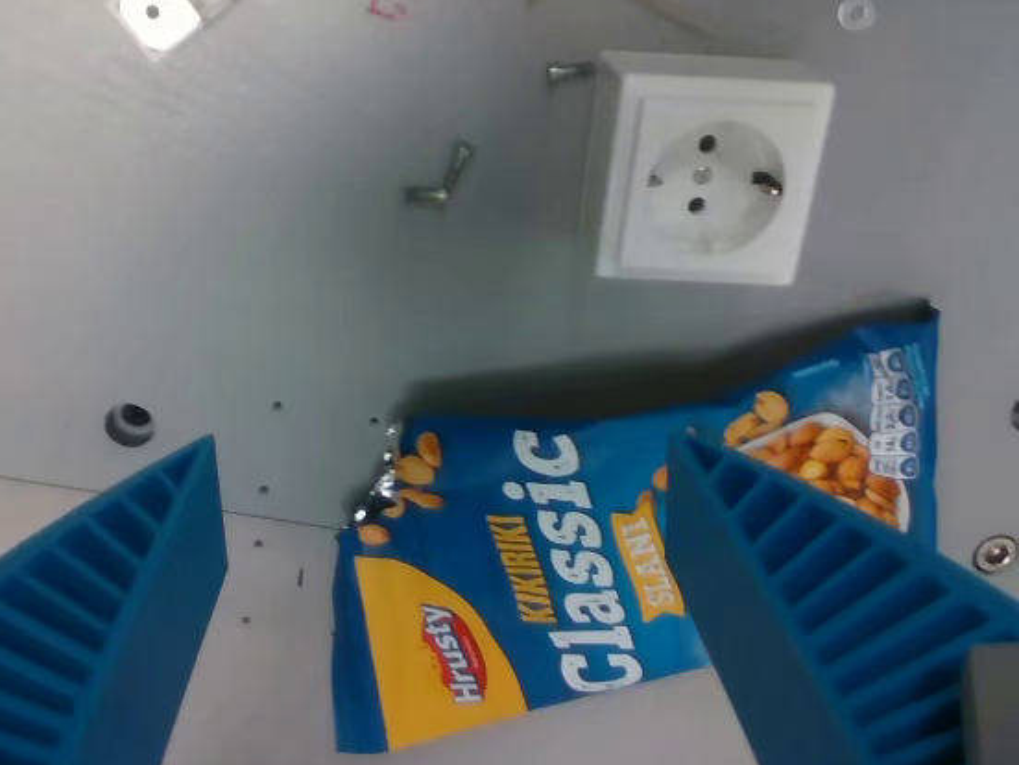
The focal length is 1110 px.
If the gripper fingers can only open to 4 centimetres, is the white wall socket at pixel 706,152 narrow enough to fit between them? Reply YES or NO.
NO.
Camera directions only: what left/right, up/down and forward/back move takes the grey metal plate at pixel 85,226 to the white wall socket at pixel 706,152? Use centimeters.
20.4 centimetres right, 1.7 centimetres up, 4.3 centimetres back.
